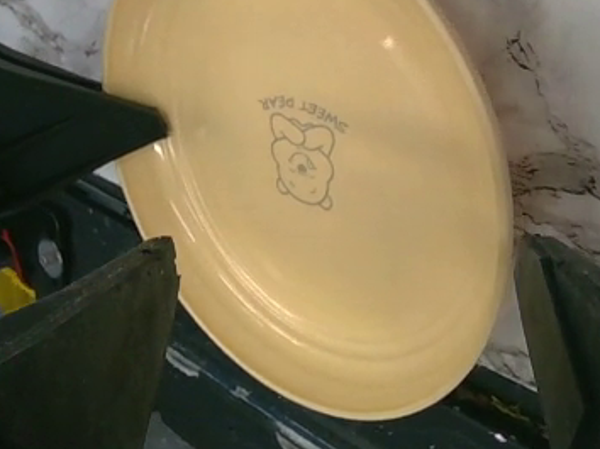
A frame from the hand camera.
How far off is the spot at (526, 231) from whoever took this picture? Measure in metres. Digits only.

0.23

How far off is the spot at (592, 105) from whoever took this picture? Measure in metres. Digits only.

0.20

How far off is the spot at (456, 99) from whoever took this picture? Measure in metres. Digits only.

0.20

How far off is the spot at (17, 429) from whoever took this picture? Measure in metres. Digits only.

0.09

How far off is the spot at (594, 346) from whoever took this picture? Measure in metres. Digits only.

0.10

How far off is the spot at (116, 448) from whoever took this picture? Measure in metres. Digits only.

0.12

